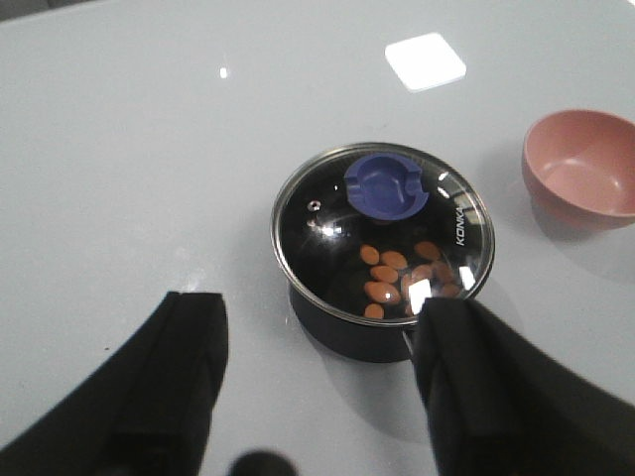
Query: How long would a straight line from point (442,226) to point (218,111) be?
1) 4in
2) 13in
3) 23in
4) 7in
Result: 2)
Query: How long would a straight line from point (14,209) to point (56,142) be?
1) 2in
2) 4in
Result: 2)
Query: How long would a straight line from point (0,250) to point (106,225) be? Answer in inches.
Result: 4in
Query: Pick the nearer of point (218,111) and point (14,209).
1) point (14,209)
2) point (218,111)
Result: 1)
Query: How far off is point (0,250) from whoever took this picture?
1) 32in
2) 19in
Result: 2)
